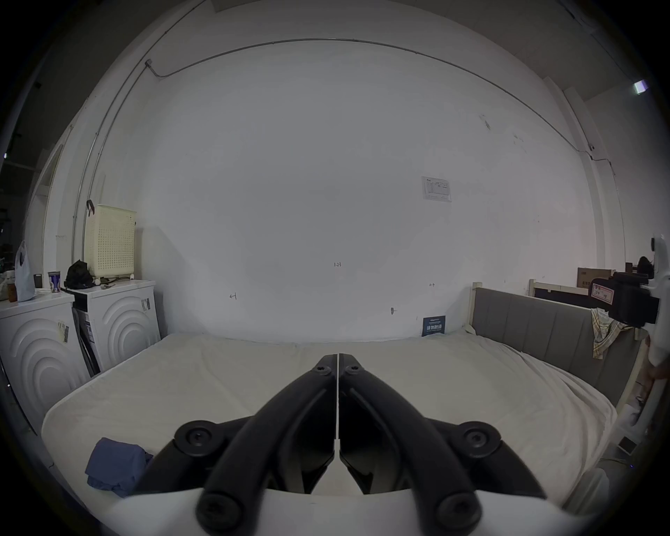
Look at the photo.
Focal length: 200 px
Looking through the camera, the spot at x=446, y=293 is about 119.1 cm away.
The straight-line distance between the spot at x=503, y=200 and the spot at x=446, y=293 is 97.3 cm.
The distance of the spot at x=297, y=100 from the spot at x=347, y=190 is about 81.2 cm.
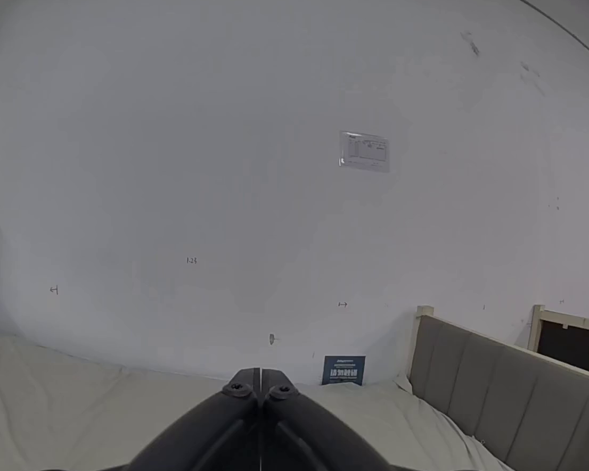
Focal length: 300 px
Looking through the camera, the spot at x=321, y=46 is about 125.0 cm away.
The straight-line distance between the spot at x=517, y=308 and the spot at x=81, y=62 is 257.1 cm.
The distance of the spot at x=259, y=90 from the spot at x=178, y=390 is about 122.5 cm.
